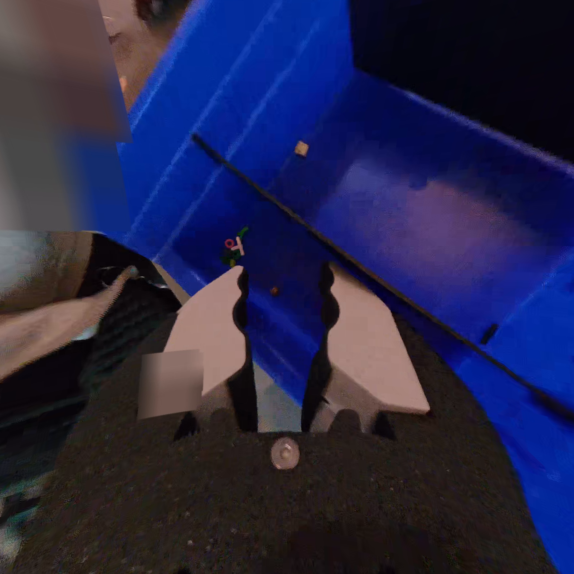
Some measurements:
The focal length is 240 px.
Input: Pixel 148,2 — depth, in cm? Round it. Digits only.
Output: 26
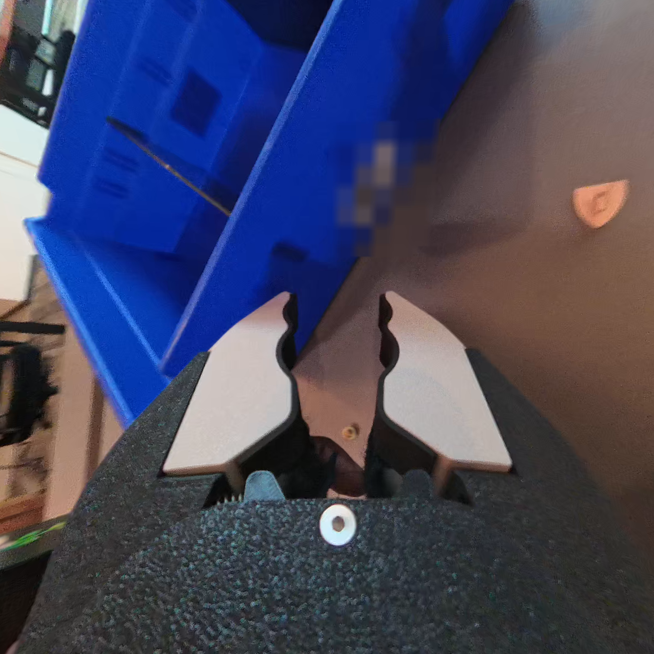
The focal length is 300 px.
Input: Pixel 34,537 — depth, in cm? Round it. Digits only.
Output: 23
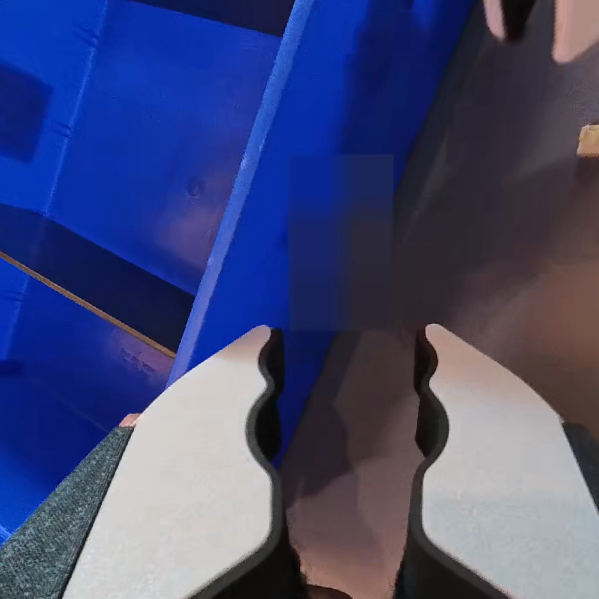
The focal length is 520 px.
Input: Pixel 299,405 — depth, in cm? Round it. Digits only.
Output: 21
